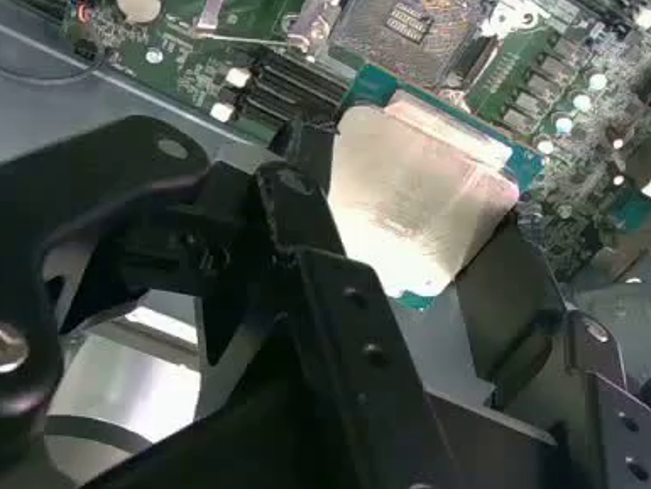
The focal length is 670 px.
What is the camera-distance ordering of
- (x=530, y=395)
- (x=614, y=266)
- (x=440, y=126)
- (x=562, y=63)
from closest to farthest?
(x=530, y=395) < (x=440, y=126) < (x=562, y=63) < (x=614, y=266)

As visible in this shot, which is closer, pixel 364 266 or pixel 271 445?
pixel 271 445

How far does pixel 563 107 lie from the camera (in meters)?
0.326

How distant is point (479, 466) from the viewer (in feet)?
0.265

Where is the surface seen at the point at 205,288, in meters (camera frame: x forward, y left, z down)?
(0.108, 0.019, 0.007)

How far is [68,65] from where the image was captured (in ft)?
1.060

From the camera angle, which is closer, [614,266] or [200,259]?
[200,259]

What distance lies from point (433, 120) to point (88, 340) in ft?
1.106

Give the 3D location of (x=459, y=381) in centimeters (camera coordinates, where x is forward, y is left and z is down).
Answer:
(29.3, -5.9, 6.0)

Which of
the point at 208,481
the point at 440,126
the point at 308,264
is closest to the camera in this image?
the point at 208,481

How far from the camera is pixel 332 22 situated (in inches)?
12.02

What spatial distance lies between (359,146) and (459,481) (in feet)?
0.275

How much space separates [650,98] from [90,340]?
0.341 meters

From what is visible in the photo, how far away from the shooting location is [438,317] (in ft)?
1.061

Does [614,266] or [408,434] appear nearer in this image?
[408,434]

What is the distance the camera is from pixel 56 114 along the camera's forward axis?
29.4 centimetres

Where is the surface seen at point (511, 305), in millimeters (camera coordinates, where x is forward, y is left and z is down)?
(132, -37, 12)

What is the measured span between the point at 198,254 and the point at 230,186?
1.4cm

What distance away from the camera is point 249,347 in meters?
0.096

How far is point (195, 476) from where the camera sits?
0.211 feet

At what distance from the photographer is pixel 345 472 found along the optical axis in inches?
2.59

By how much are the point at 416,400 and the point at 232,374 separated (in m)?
0.033
